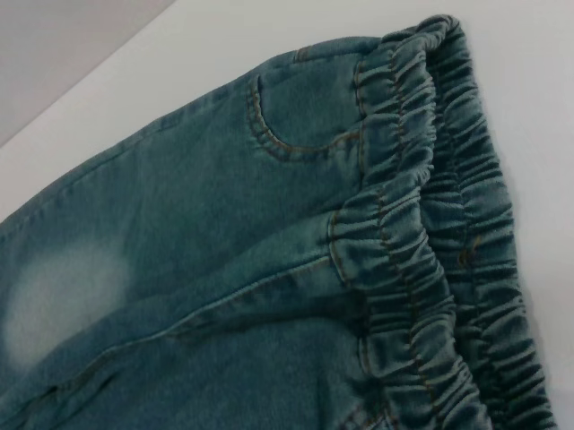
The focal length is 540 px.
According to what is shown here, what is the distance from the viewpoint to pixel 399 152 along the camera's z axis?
0.258 meters

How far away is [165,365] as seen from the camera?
0.320 metres

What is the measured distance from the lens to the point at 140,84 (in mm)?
465

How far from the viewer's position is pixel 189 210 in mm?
361

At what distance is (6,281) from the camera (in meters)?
0.498

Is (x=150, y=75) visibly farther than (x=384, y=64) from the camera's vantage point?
Yes

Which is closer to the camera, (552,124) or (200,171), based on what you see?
(552,124)

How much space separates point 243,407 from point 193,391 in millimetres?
38

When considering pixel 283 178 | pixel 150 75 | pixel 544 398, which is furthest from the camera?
pixel 150 75

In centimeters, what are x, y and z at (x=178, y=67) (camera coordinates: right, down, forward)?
(-9.1, -11.9, 43.5)

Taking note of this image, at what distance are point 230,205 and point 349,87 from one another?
10.3 cm

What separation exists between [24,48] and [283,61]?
277 millimetres

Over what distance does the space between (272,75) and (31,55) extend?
27.5 cm

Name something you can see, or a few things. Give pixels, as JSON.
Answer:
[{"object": "ruched band", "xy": [430, 234]}]

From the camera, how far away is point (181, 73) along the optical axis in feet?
1.410

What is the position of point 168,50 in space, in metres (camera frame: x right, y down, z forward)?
(-0.104, -0.138, 0.454)

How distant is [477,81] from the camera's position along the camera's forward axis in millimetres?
266

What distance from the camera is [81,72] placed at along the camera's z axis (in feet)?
1.733
